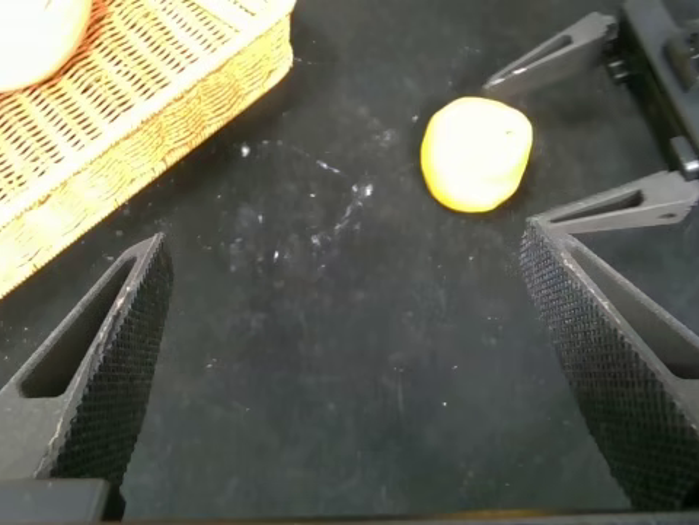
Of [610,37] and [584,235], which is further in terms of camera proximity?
[584,235]

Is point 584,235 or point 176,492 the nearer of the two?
point 176,492

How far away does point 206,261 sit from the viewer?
30.3 cm

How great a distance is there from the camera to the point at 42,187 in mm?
235

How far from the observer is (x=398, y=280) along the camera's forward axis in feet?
1.040

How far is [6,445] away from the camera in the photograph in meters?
0.058

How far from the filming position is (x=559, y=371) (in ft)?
1.033

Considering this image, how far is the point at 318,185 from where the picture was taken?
0.327m

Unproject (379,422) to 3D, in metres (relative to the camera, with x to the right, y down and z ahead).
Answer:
(0.018, 0.098, 0.291)

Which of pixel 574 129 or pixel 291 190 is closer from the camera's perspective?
pixel 291 190

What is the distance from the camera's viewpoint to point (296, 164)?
0.330m

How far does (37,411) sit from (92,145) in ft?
0.734

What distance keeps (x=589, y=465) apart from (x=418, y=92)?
0.903 ft

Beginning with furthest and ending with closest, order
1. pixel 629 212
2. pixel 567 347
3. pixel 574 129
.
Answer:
pixel 574 129
pixel 629 212
pixel 567 347

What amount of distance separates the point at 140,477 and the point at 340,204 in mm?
211

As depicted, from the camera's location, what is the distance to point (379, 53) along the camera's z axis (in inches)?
14.27

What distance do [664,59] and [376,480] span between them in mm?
276

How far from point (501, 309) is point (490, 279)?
2.2 centimetres

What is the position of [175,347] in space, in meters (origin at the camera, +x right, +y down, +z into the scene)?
(-0.109, 0.053, 0.286)

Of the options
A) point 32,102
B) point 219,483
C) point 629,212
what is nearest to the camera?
point 629,212

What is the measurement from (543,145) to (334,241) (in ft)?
0.572

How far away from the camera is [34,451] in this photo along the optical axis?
5.7 centimetres

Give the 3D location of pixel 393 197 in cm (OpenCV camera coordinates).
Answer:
(3.0, -4.5, 33.2)
